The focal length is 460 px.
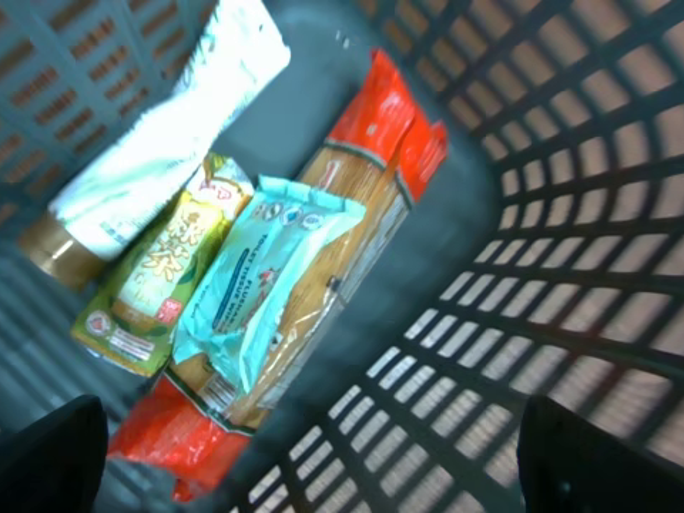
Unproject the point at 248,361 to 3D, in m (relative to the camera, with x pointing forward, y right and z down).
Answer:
(0.236, -0.049, 0.054)

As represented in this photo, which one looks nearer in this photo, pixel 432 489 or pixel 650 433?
pixel 650 433

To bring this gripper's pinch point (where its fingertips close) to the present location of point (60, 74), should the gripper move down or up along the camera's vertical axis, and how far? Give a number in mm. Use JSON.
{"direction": "up", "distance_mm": 119}

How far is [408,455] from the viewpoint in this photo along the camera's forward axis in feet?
0.738

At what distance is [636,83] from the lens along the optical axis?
227 millimetres

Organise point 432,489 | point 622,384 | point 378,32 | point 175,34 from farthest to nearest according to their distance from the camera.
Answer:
1. point 378,32
2. point 175,34
3. point 432,489
4. point 622,384

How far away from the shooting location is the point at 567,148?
0.281 m

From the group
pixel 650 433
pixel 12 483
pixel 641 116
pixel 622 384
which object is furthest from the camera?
pixel 641 116

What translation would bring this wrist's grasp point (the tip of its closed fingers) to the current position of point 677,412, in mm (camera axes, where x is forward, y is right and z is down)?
(56, 112, 15)

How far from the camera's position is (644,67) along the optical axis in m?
0.219

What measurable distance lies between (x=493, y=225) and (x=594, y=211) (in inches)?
3.45

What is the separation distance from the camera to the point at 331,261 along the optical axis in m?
0.269

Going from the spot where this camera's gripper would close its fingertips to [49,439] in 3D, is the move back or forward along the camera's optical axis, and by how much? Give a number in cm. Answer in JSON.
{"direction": "back", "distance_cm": 2.3}

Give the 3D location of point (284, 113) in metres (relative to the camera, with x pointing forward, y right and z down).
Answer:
(0.329, -0.042, -0.102)

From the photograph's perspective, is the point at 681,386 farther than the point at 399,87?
No

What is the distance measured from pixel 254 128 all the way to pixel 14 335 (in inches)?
8.25

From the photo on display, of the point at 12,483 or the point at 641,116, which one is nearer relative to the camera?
the point at 12,483

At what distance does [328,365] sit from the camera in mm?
328

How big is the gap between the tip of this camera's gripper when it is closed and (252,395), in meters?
0.183

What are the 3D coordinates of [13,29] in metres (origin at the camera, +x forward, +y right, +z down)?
(0.166, -0.126, -0.087)

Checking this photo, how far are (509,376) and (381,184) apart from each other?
13.2cm

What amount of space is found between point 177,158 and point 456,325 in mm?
196

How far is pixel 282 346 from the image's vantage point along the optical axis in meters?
0.265

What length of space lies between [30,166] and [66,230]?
38 millimetres

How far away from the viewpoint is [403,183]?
0.301m

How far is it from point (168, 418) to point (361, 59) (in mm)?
275

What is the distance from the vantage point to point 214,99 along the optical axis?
11.14 inches
